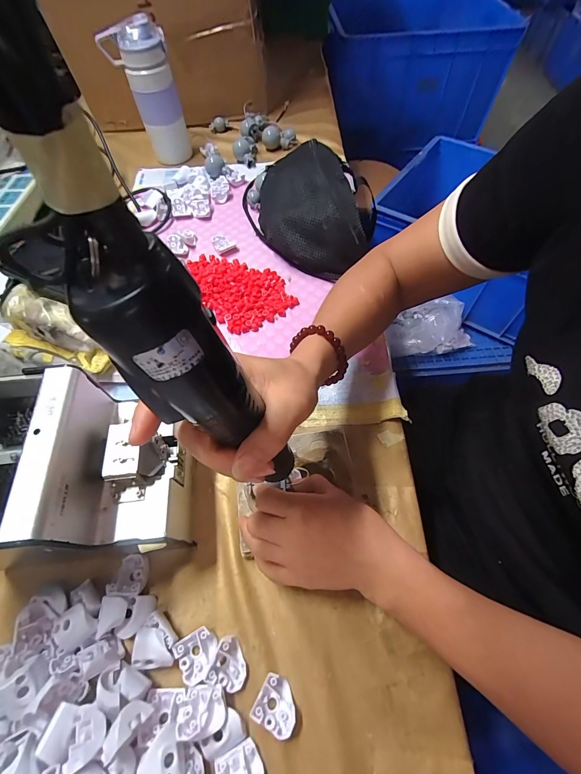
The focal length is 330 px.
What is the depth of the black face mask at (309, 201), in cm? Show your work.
Endpoints: (267, 167), (363, 255)
Real size ≈ 19.3 cm
Apparent size = √((363 − 267)² + (255 − 167)²) = 130 px
Depth = focal length × real size / apparent size = 330 × 19.3 / 130 = 49.0 cm
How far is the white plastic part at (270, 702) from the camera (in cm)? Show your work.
Endpoints: (287, 680), (265, 729)
Real size ≈ 4.1 cm
Apparent size = √((287 − 265)² + (729 − 680)²) = 54 px
Depth = focal length × real size / apparent size = 330 × 4.1 / 54 = 25.1 cm
